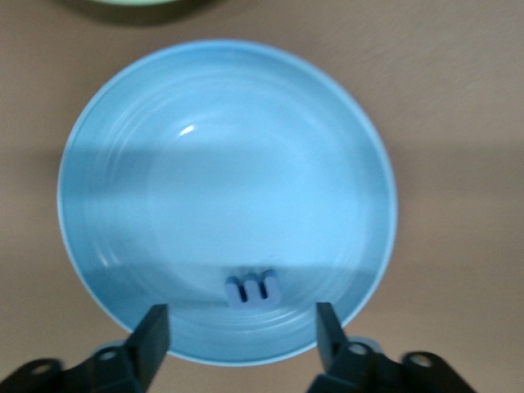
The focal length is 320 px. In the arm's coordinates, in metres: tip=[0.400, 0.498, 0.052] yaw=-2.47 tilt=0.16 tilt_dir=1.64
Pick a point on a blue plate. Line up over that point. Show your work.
Blue plate: at (221, 161)
Where the gripper would land: (254, 266)
Offset right in the picture ~ -0.018 m
Offset up in the picture ~ 0.072 m
Picture right, in the arm's axes = (cos(yaw), sin(yaw)) = (cos(-2.47), sin(-2.47)) = (-0.783, -0.622)
Picture up, in the arm's axes = (-sin(yaw), cos(yaw)) = (0.622, -0.783)
Move = offset right * picture right + offset up * picture up = -0.018 * (-0.783, -0.622) + 0.072 * (0.622, -0.783) = (0.059, -0.045) m
Goal = tip + move = (0.400, 0.498) + (0.059, -0.045) = (0.459, 0.453) m
Length of the move = sqrt(0.059**2 + (-0.045)**2) = 0.074 m
Lined up to begin with (within 0.02 m)? 0.074 >= 0.02, so no
